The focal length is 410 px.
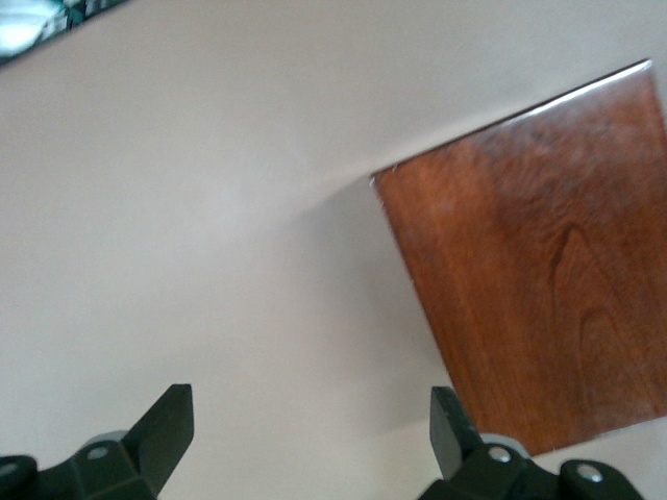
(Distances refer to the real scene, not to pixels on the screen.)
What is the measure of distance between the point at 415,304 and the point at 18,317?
67.2cm

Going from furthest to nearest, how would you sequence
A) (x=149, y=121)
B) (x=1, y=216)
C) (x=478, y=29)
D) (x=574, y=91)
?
(x=1, y=216) > (x=149, y=121) > (x=478, y=29) > (x=574, y=91)

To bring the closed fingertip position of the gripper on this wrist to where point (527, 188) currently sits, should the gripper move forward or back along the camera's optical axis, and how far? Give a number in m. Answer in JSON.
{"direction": "forward", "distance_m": 0.209}

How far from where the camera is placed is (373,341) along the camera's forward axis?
64.3cm

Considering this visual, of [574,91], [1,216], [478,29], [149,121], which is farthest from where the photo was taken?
[1,216]

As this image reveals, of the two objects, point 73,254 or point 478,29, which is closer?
point 478,29

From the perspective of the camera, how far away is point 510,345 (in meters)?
0.407

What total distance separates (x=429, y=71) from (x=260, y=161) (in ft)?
0.893

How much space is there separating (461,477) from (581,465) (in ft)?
0.094

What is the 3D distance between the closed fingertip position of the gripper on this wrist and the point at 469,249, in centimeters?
27.3

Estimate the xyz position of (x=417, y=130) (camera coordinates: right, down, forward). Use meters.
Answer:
(0.114, -0.176, 0.571)

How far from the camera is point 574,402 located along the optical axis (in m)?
0.414

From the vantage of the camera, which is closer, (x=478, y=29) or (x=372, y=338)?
(x=478, y=29)

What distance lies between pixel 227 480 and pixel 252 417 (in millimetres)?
142

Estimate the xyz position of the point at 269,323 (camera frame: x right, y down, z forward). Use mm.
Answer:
(-109, 111, 652)

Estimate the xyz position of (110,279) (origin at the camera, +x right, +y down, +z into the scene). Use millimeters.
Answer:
(-371, 41, 659)

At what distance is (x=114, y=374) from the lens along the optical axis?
0.695 m

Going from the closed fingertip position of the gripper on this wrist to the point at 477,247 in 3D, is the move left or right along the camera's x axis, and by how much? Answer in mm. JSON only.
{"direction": "right", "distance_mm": 146}

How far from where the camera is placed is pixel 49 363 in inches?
27.60

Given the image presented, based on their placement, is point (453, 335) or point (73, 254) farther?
point (73, 254)

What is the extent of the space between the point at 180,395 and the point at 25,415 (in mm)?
811

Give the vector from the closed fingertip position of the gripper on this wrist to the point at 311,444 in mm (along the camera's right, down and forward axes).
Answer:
(-34, 264, 528)

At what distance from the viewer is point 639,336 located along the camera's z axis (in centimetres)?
39.4

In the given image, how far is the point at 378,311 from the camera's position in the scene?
63.3 cm

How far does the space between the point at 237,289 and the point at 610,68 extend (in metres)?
0.616

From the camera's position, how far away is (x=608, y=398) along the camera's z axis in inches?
16.14

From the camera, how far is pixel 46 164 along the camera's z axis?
0.627m
